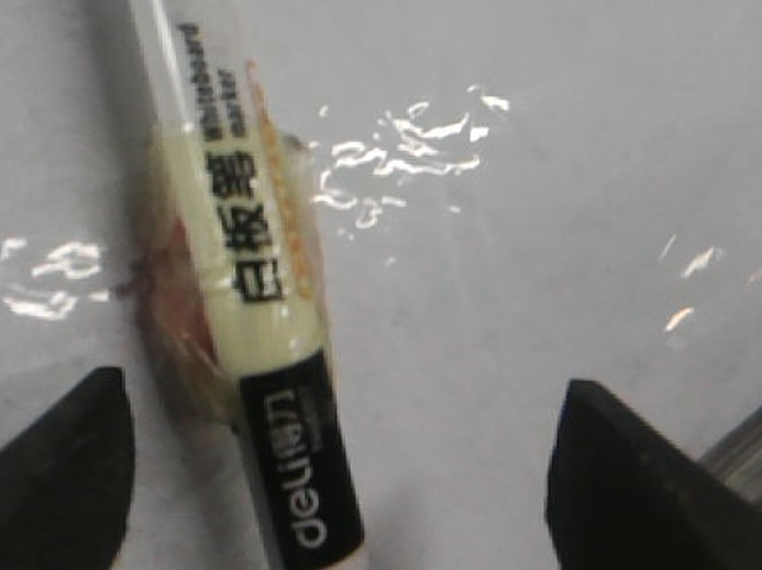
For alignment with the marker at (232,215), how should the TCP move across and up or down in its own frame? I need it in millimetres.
Left 15 millimetres and up 29 millimetres.
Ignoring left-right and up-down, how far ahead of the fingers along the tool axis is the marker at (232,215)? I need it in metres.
0.010 metres.
